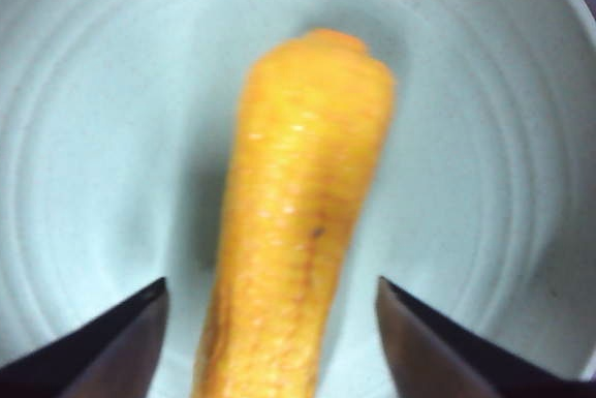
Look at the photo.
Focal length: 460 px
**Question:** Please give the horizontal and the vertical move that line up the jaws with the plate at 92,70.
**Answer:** Pointing the fingers straight at the plate at 92,70 calls for a shift of 5.5 centimeters left and 5.7 centimeters up.

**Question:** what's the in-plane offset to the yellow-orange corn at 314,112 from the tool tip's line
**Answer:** The planar move that aligns the end effector with the yellow-orange corn at 314,112 is 1.0 centimeters right and 5.2 centimeters up.

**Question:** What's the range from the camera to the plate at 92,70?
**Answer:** The z-distance from the camera to the plate at 92,70 is 14.2 centimeters.

